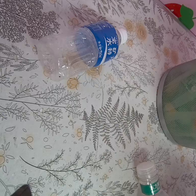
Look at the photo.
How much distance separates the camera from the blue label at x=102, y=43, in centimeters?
26.6
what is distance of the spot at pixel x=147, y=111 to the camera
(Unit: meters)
0.398
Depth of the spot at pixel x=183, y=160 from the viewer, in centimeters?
46.3
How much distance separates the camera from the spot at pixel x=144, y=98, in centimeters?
39.6
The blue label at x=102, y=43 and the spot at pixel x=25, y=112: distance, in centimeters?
15.0
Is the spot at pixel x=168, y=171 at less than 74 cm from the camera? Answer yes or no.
yes
